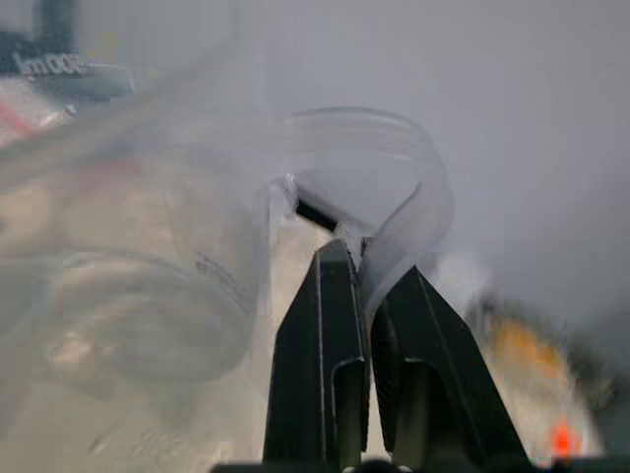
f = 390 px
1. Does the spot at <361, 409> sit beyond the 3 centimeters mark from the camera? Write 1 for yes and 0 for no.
1
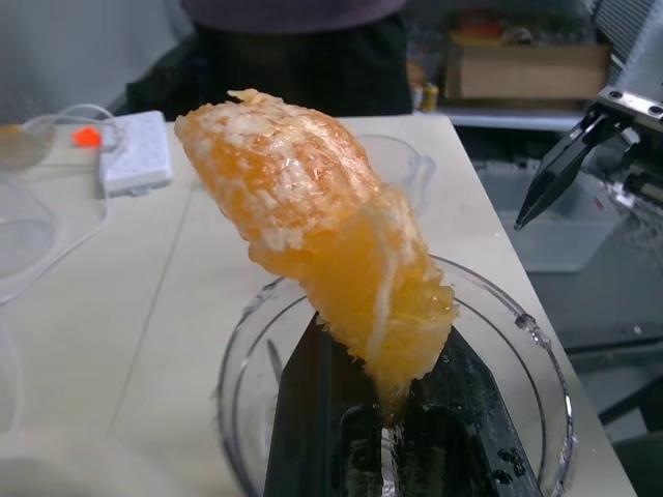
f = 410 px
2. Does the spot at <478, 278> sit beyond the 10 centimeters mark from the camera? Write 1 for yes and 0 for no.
1
